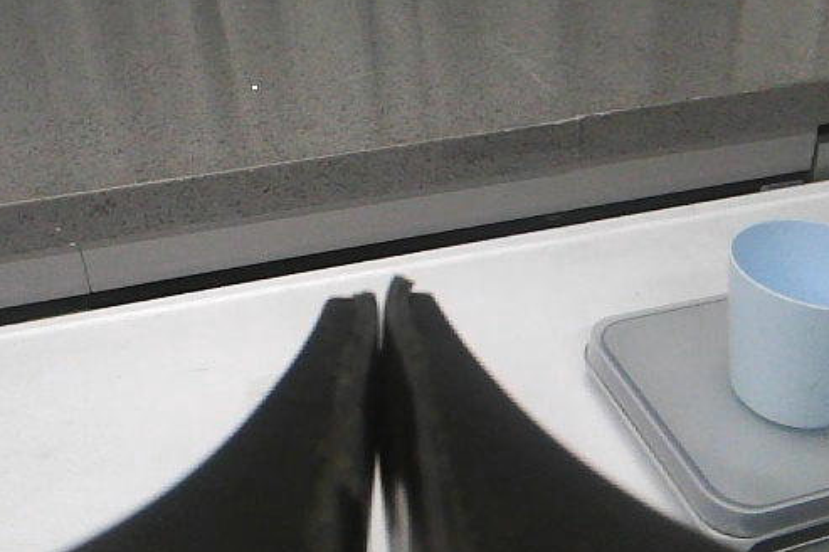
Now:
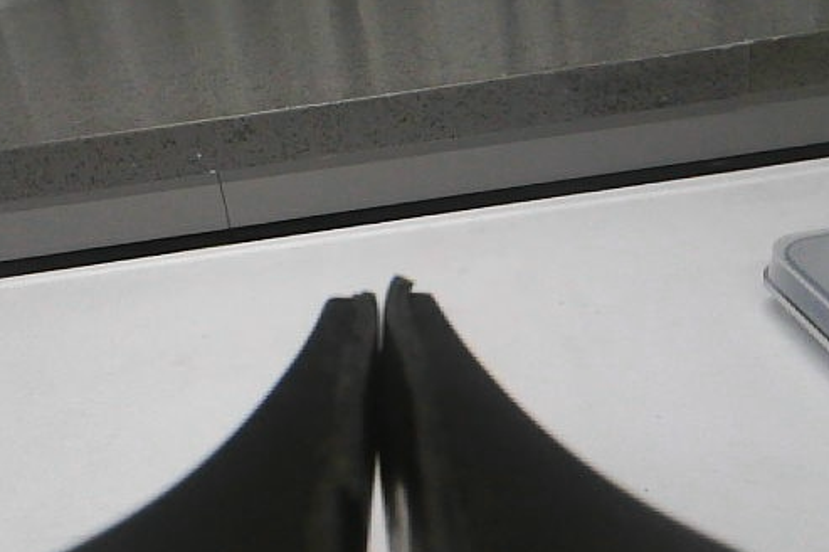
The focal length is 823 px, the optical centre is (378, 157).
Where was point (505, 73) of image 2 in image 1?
[362, 144]
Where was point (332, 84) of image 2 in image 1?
[195, 151]
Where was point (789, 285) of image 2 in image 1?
[602, 369]
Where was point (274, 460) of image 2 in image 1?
on the gripper
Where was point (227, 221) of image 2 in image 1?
[88, 286]
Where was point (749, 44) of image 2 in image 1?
[579, 120]
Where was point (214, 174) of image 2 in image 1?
[74, 245]
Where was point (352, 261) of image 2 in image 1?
[216, 331]
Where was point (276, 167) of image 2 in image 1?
[139, 236]
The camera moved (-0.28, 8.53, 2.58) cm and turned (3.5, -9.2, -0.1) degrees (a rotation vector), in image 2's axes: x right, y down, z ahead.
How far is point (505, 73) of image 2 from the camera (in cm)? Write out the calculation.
In image 1: (362, 144)
Lens distortion: small
Without the rotation = (362, 144) rotated by (-3.5, 9.2, 0.1) degrees = (495, 195)
Shift in y = 195 - 73 = 122 px
Pixels from centre = 195 - 157 = 38 px
Depth = (focal length * move down - pixels from centre * move ahead) / shift = (823 * 8.53 - 38 * 2.58) / 122 = (7020.19 - 98.04) / 122 = 6922.15 / 122 = 56.7 cm
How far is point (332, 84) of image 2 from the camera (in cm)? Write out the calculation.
In image 1: (195, 151)
Lens distortion: small
Without the rotation = (195, 151) rotated by (-3.5, 9.2, 0.1) degrees = (330, 201)
Shift in y = 201 - 84 = 117 px
Pixels from centre = 201 - 157 = 44 px
Depth = (focal length * move down - pixels from centre * move ahead) / shift = (823 * 8.53 - 44 * 2.58) / 117 = (7020.19 - 113.52) / 117 = 6906.67 / 117 = 59.0 cm
